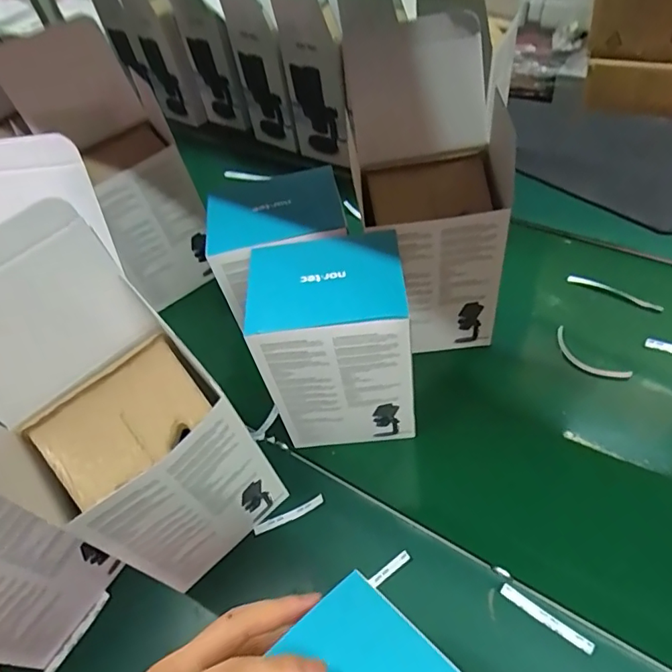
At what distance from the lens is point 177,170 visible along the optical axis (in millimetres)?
714

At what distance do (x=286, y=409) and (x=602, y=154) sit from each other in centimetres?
73.3

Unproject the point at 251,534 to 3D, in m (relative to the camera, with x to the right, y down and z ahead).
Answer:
(-0.094, 0.223, 0.575)

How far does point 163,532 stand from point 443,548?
277 mm

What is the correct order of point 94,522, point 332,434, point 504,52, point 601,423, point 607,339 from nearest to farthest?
point 94,522, point 332,434, point 504,52, point 607,339, point 601,423

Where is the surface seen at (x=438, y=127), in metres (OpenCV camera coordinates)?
(0.123, -0.248, 0.613)

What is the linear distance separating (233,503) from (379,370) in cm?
19.4

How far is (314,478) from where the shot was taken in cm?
59.7

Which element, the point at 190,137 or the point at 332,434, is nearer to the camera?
the point at 332,434

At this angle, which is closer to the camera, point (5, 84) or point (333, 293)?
point (333, 293)

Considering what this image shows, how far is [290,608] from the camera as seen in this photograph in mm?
294

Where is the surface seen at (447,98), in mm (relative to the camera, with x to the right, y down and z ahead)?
(127, -270, 585)

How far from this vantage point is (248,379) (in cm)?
90.3

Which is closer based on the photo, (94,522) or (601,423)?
(94,522)

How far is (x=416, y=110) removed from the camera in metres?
0.60

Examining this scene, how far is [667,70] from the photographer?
0.93 meters

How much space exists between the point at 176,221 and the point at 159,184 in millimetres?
61

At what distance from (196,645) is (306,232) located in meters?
0.38

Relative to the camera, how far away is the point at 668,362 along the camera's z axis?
141.3 cm

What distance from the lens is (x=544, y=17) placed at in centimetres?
129.9

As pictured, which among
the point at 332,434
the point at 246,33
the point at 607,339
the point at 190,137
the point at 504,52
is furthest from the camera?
the point at 607,339

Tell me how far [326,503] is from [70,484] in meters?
0.27

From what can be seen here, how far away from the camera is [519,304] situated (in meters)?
1.35
